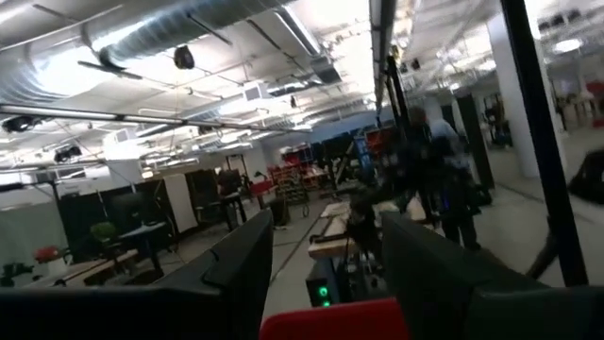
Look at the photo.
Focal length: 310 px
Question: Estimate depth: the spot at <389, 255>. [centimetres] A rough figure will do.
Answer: About 10 centimetres

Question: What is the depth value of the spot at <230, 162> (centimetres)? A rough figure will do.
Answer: About 646 centimetres

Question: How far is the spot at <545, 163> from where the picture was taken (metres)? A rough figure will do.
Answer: About 0.72 metres

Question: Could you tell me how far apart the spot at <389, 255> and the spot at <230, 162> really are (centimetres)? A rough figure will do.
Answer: About 656 centimetres

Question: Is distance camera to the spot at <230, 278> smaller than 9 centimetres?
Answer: Yes

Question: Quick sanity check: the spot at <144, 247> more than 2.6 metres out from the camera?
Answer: Yes

